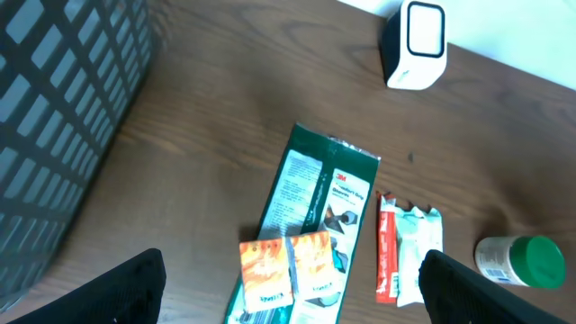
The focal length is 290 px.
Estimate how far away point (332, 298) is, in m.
0.37
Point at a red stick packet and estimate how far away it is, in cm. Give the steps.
Location: (387, 289)
Edge pixels: (387, 302), (389, 195)
Apparent size = sqrt((389 - 387)**2 + (302 - 195)**2) = 107 px
True size ~ 14.8 cm
Depth = focal length * true size / apparent size = 290 * 14.8 / 107 = 40.1 cm
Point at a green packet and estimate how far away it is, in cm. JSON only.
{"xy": [322, 184], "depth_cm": 41.2}
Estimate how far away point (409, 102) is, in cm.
50.7
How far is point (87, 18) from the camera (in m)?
0.21
